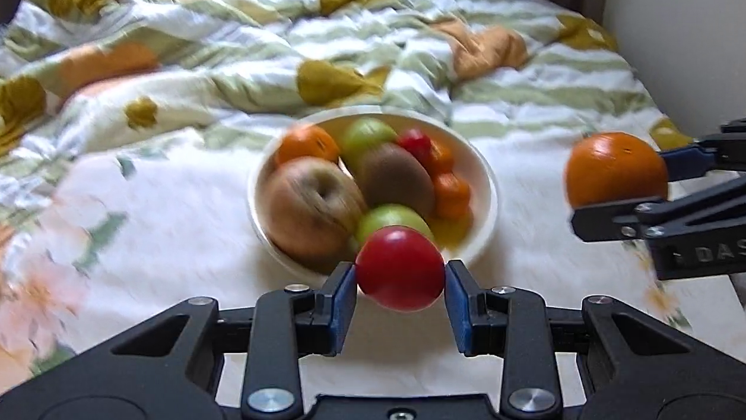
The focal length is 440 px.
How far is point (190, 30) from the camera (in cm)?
84.1
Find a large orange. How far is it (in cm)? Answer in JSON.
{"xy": [610, 166], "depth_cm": 19.4}
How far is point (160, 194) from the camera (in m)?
0.361
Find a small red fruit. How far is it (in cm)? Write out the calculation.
Location: (400, 267)
Endpoints: (365, 243), (438, 295)
Size in pixels = √((438 − 365)² + (295 − 243)²) = 90 px
True size ≈ 3.0 cm
Depth = focal length × true size / size in pixels = 440 × 3.0 / 90 = 14.7 cm
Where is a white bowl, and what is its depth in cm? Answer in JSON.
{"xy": [472, 166], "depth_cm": 37.4}
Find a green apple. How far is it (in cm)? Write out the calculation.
Location: (367, 133)
Endpoints: (341, 157), (385, 123)
Size in pixels = √((385 − 341)² + (157 − 123)²) = 56 px
True size ≈ 4.6 cm
Depth = focal length × true size / size in pixels = 440 × 4.6 / 56 = 36.1 cm
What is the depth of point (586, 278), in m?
0.327
